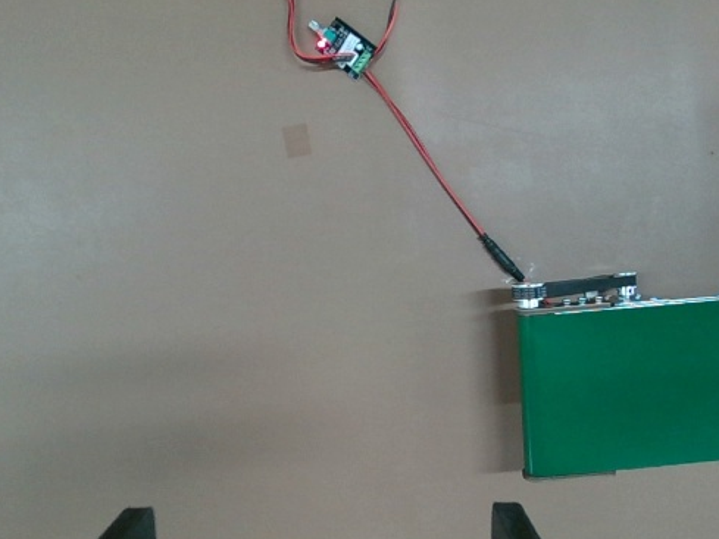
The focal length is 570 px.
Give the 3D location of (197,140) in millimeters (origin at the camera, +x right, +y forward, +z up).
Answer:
(-155, 555, 124)

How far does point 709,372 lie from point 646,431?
76mm

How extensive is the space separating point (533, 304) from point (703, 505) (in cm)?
31.2

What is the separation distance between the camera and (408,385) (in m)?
0.569

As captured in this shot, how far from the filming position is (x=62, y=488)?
1.880ft

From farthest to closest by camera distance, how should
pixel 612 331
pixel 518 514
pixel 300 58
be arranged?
pixel 300 58 > pixel 612 331 > pixel 518 514

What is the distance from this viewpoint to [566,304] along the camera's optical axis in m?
0.502

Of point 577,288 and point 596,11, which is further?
point 596,11

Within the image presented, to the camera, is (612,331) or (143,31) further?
(143,31)

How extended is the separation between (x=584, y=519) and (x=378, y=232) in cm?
36.8

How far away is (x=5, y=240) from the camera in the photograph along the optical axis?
1.835 feet

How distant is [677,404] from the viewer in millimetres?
497

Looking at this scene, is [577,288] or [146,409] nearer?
[577,288]

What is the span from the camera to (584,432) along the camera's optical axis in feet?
1.640

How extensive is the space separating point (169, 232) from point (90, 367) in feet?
0.523

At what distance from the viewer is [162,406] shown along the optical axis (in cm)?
56.9

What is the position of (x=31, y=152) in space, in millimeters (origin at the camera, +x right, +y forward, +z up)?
(-316, 555, 113)

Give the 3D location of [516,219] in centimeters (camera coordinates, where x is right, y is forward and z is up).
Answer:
(15.4, 56.0, 4.8)

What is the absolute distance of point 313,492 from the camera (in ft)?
1.884

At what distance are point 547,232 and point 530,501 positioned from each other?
278mm

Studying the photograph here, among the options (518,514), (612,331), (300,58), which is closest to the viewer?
(518,514)

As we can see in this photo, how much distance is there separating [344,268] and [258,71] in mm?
204

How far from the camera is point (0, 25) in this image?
54.9cm
